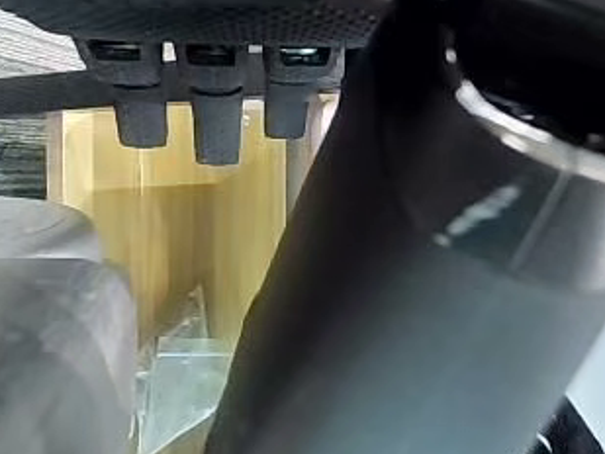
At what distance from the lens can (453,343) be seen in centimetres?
6.6

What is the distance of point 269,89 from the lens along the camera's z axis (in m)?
0.145

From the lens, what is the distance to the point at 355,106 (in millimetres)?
66

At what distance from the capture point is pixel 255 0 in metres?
0.069

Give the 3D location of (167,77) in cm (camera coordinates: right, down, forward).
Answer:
(-3.8, -4.2, 16.2)

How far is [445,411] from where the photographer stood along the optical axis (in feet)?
0.237

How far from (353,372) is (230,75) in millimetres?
94

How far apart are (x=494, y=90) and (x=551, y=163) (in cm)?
1.2

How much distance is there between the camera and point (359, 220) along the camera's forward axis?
6.6 centimetres

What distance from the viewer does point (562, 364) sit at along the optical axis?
2.72 inches

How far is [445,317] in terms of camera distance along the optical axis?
6.4cm

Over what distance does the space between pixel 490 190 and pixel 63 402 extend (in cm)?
12.1

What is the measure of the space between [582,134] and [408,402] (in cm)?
3.6

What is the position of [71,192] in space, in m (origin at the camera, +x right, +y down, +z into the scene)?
(-0.176, -0.026, 0.448)

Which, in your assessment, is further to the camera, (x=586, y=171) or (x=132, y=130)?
(x=132, y=130)

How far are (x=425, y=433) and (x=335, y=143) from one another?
0.036 m

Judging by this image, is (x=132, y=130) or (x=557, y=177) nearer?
(x=557, y=177)

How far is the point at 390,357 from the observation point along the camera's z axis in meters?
0.070

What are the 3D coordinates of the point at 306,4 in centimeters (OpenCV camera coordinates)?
(0.1, -2.8, 7.2)

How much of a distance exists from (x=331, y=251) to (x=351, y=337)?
0.010 metres

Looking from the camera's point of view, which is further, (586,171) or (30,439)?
(30,439)
